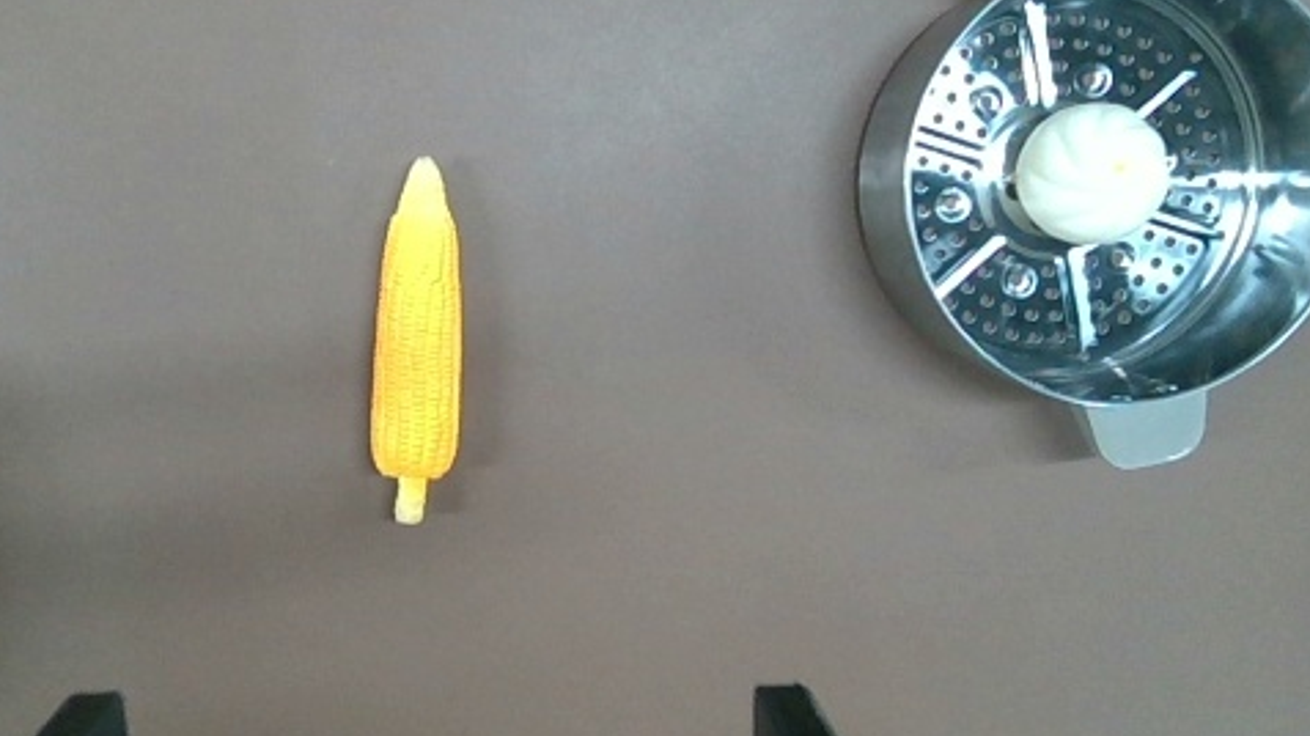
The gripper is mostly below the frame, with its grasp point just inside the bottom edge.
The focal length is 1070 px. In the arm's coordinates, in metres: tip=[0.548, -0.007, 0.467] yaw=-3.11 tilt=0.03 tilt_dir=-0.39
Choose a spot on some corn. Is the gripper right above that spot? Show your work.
Corn: at (413, 438)
Spot straight below the gripper: (507, 335)
Error right in the picture ≈ -0.053 m
Error up in the picture ≈ -0.051 m
Picture right, in the arm's axes = (cos(yaw), sin(yaw)) = (cos(-3.11), sin(-3.11)) = (-1.000, -0.032)
Picture up, in the arm's axes = (-sin(yaw), cos(yaw)) = (0.032, -1.000)
Move = error right * picture right + error up * picture up = -0.053 * (-1.000, -0.032) + (-0.051) * (0.032, -1.000) = (0.051, 0.053) m
Goal = tip + move = (0.548, -0.007) + (0.051, 0.053) = (0.599, 0.046) m
Distance to move = sqrt(0.051^2 + 0.053^2) = 0.074 m
Lined up (within 0.02 m)? 0.074 >= 0.02, so no
